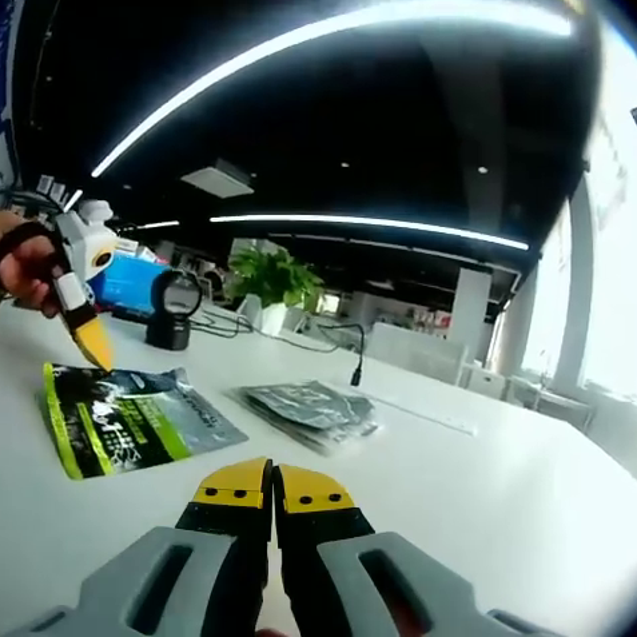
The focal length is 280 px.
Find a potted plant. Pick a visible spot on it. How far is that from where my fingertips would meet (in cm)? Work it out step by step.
Where the fingertips would meet: at (307, 440), depth ~ 12.8 cm
Potted plant: at (285, 283), depth ~ 95.8 cm
Forward = object depth - fingertip depth = 95.8 - 12.8 = 83.0 cm
Right of the fingertips ~ -0.9 cm
Down from the fingertips ~ -19.6 cm
Straight-line distance = sqrt(forward**2 + right**2 + down**2) = sqrt(83.0**2 + (-0.9)**2 + (-19.6)**2) = 85.3 cm
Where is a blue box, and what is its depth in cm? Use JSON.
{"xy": [124, 283], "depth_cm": 69.0}
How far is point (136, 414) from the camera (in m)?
0.191
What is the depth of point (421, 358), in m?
1.055
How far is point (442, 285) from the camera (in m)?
4.886
